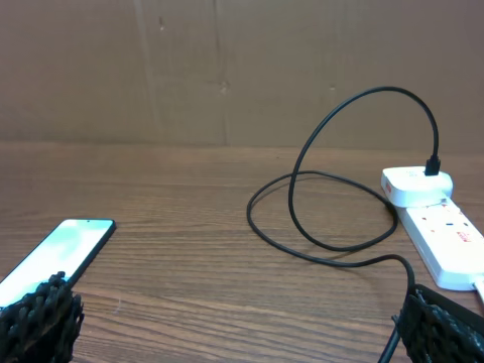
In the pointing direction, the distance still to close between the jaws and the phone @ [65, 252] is 23.1 cm.
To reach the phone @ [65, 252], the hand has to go left.
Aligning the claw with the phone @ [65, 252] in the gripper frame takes 20.8 cm left and 15.9 cm down.
